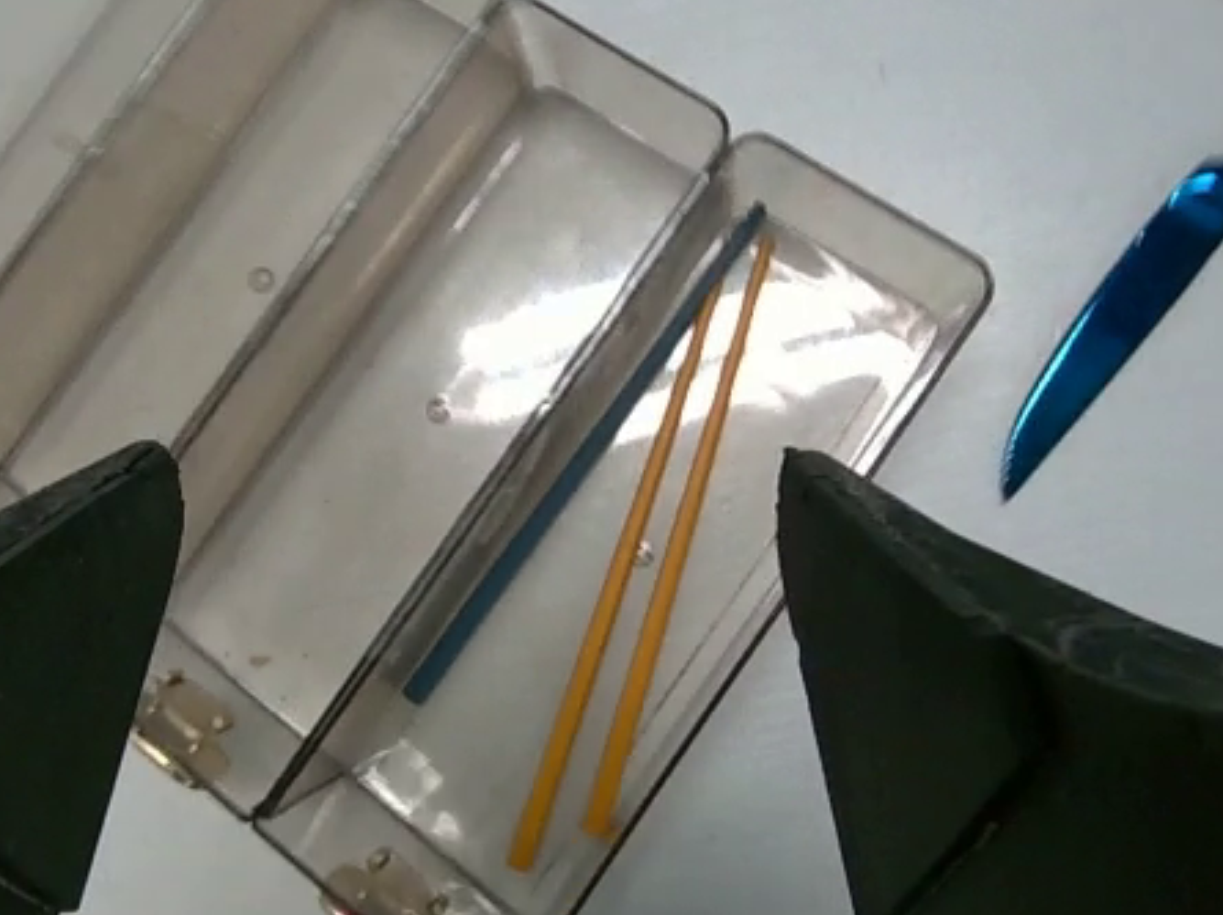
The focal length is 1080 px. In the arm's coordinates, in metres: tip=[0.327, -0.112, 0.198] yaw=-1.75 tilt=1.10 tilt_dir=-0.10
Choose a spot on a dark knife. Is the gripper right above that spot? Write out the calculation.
Dark knife: at (1207, 201)
Going straight down, the gripper lands at: (596, 531)
Error right in the picture ≈ 0.185 m
Error up in the picture ≈ 0.095 m
Picture right, in the arm's axes = (cos(yaw), sin(yaw)) = (cos(-1.75), sin(-1.75)) = (-0.178, -0.984)
Picture up, in the arm's axes = (-sin(yaw), cos(yaw)) = (0.984, -0.178)
Move = error right × picture right + error up × picture up = 0.185 × (-0.178, -0.984) + 0.095 × (0.984, -0.178) = (0.061, -0.199) m
New position = tip + move = (0.327, -0.112) + (0.061, -0.199) = (0.388, -0.311) m
Distance to move = √(0.061² + (-0.199)²) = 0.208 m
Lined up (within 0.02 m)? 0.208 ≥ 0.02, so no
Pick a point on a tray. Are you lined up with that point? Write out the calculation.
Tray: at (223, 174)
Going straight down, the gripper lands at: (596, 531)
Error right in the picture ≈ -0.129 m
Error up in the picture ≈ 0.125 m
Picture right, in the arm's axes = (cos(yaw), sin(yaw)) = (cos(-1.75), sin(-1.75)) = (-0.178, -0.984)
Picture up, in the arm's axes = (-sin(yaw), cos(yaw)) = (0.984, -0.178)
Move = error right × picture right + error up × picture up = -0.129 × (-0.178, -0.984) + 0.125 × (0.984, -0.178) = (0.146, 0.105) m
New position = tip + move = (0.327, -0.112) + (0.146, 0.105) = (0.473, -0.007) m
Distance to move = √(0.146² + 0.105²) = 0.180 m
Lined up (within 0.02 m)? 0.180 ≥ 0.02, so no
